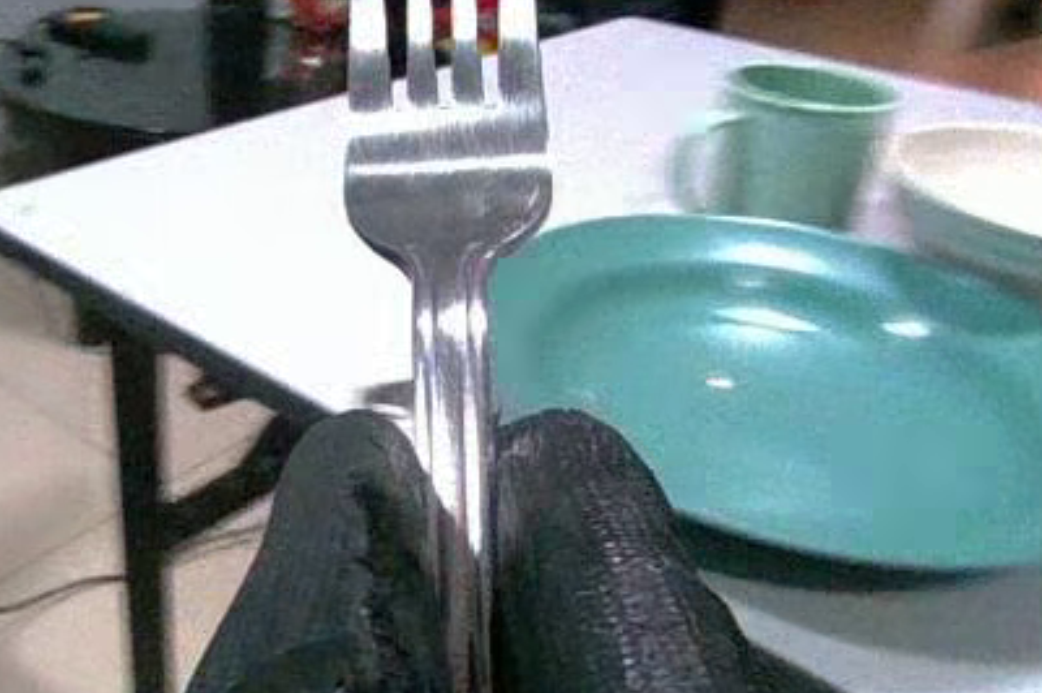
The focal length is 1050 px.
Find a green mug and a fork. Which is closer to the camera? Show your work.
Green mug: at (798, 134), depth ≈ 47.5 cm
Fork: at (444, 175), depth ≈ 11.8 cm
Compare the depths: 11.8 < 47.5
Closer: fork
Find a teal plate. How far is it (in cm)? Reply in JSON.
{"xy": [827, 394], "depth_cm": 39.2}
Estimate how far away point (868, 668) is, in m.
0.29
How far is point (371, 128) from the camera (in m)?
0.12
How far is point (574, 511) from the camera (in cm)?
7.6
